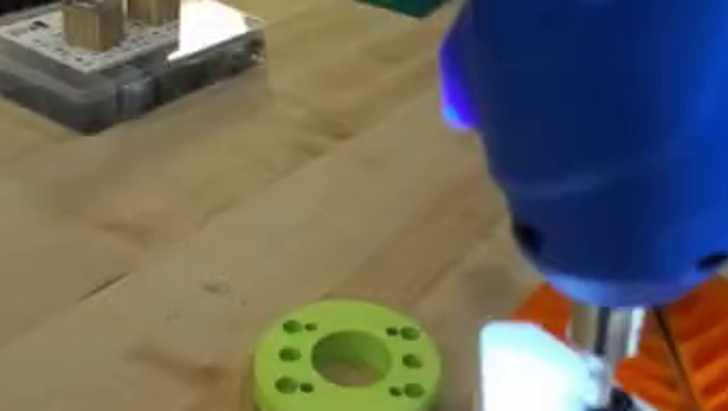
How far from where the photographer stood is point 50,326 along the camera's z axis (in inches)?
15.71

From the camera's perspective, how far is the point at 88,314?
1.340 feet

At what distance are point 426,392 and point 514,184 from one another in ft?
0.896

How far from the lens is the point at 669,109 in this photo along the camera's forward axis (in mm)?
81

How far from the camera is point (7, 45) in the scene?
585mm

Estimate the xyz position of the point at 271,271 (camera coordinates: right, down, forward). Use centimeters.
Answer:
(-5.2, 3.8, 45.2)

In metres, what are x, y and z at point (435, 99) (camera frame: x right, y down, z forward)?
(0.062, -0.092, 0.667)

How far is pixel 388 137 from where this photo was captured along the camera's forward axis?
1.978 ft

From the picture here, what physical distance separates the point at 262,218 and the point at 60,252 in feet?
0.378

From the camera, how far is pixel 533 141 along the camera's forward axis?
0.091m

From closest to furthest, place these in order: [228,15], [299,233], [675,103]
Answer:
[675,103] → [299,233] → [228,15]

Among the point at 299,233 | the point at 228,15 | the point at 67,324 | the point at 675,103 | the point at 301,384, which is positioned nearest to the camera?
the point at 675,103

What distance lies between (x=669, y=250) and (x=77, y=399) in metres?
0.326

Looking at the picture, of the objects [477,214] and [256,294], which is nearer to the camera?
[256,294]

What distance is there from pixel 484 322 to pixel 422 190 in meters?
0.137

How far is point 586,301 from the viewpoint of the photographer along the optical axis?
12.5 cm

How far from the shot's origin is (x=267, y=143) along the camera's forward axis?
22.57 inches

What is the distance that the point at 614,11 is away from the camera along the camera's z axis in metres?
0.076

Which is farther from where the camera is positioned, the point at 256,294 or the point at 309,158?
the point at 309,158

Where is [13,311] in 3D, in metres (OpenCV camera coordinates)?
(-0.172, 0.053, 0.405)

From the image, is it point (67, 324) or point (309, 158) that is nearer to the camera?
point (67, 324)

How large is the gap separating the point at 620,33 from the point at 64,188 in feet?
1.549

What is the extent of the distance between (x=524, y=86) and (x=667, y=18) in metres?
0.018
